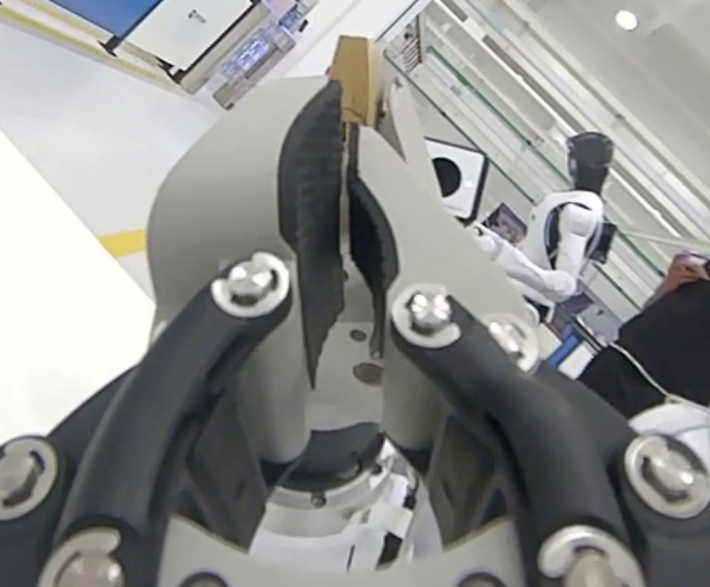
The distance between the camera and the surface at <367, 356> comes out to twenty-one centimetres.
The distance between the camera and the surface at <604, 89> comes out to five hundred ninety-nine centimetres.
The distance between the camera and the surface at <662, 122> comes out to six hundred six centimetres.
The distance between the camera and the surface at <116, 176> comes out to two hundred eighty-eight centimetres.
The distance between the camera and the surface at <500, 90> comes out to six hundred two centimetres.
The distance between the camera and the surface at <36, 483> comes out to seven centimetres.
